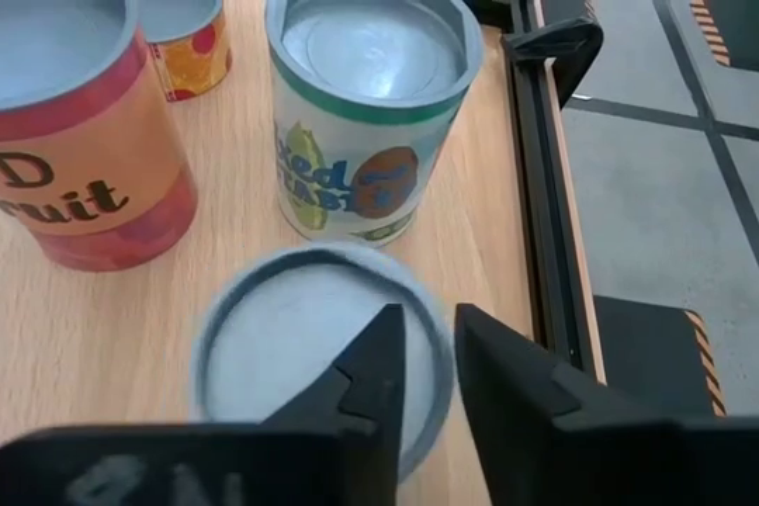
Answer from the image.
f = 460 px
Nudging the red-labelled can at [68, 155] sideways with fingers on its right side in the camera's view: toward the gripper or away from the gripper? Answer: away from the gripper
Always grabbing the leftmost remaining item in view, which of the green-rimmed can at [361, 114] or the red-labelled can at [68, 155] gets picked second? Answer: the green-rimmed can
